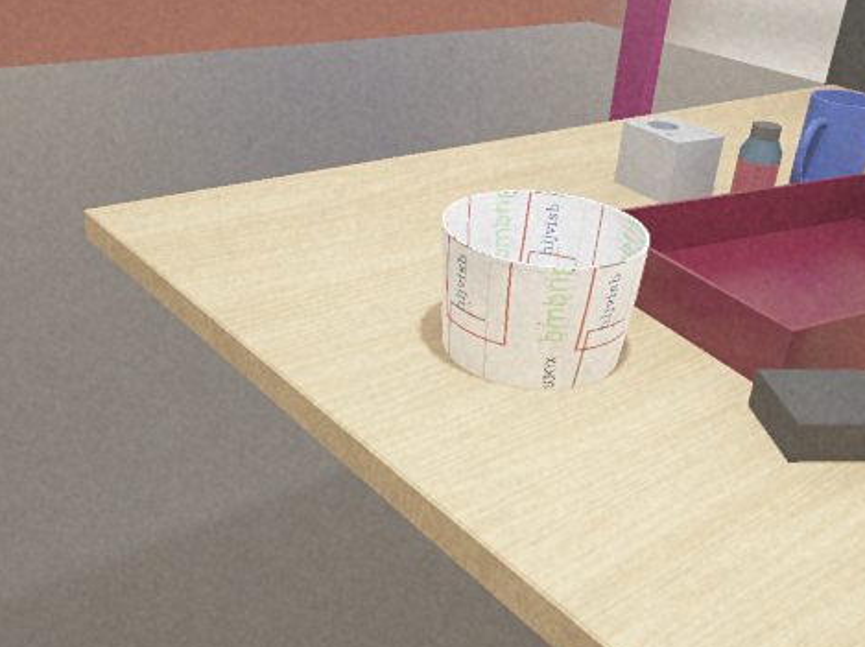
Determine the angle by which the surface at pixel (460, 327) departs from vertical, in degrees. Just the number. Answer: 5
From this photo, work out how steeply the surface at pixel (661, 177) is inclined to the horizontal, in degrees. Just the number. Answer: 89
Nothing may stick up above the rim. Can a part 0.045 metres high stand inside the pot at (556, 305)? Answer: Yes.
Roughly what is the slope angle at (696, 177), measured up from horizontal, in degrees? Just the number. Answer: 90
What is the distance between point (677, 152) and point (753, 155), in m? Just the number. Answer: 0.078
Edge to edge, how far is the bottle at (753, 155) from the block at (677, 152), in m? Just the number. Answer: 0.019
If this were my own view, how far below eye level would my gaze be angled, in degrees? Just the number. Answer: 27
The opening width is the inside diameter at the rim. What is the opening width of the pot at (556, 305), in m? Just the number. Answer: 0.142
